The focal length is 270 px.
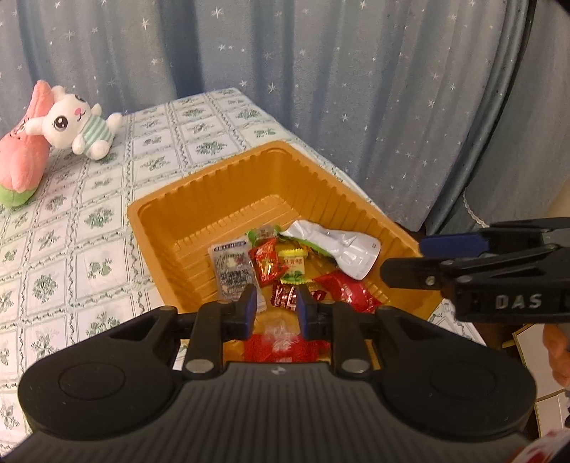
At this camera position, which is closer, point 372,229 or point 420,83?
point 372,229

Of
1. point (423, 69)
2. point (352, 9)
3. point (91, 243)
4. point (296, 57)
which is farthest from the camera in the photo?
point (423, 69)

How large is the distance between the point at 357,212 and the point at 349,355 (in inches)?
8.50

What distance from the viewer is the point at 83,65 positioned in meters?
0.481

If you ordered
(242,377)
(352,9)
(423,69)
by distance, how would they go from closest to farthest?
(242,377) → (352,9) → (423,69)

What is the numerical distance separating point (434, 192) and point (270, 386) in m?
1.267

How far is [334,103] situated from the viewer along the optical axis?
29.82 inches

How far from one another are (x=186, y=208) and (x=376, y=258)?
21.5cm

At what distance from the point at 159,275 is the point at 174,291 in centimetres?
2.2

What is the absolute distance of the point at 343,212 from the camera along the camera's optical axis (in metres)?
0.281

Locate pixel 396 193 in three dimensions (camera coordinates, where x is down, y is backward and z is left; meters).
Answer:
(-0.155, -1.190, -0.573)

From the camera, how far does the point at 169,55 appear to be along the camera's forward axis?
0.531m

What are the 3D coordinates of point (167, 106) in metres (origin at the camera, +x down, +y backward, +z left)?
(-0.294, -0.571, 0.272)

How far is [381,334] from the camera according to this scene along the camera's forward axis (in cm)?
8.2

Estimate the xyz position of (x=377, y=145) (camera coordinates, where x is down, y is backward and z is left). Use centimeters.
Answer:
(-32.8, -100.6, -41.2)

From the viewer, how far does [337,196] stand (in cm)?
28.1

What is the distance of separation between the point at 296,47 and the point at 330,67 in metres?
0.120

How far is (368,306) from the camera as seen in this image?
0.232 meters

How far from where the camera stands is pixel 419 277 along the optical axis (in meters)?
0.131

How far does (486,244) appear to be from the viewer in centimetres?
14.5

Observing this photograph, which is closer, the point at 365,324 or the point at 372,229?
the point at 365,324

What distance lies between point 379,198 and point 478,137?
582 millimetres
